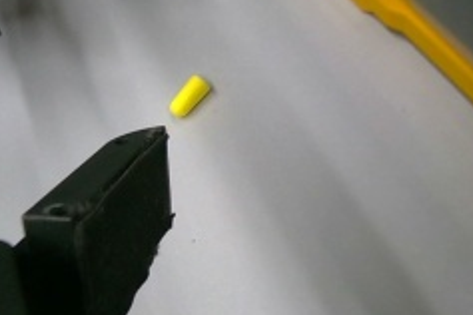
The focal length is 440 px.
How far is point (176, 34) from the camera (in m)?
0.284
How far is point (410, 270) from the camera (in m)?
0.189
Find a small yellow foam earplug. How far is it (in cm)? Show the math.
Position in the image: (194, 92)
Edge pixels: (172, 112), (205, 80)
Apparent span = sqrt((205 - 172)^2 + (112 - 80)^2) = 46 px
Real span ≈ 2.5 cm
Distance = focal length * real span / apparent span = 440 * 2.5 / 46 = 23.9 cm
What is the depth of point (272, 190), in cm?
21.7
